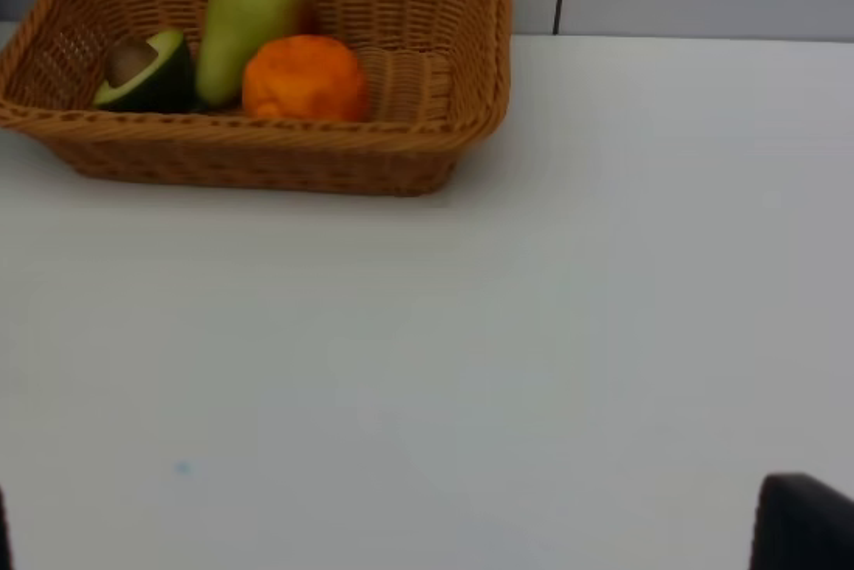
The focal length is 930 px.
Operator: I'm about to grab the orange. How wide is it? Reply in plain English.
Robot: It's about 7.1 cm across.
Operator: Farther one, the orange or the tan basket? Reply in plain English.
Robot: It's the tan basket.
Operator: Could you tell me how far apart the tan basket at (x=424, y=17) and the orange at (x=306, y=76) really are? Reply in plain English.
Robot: Around 13.8 cm.
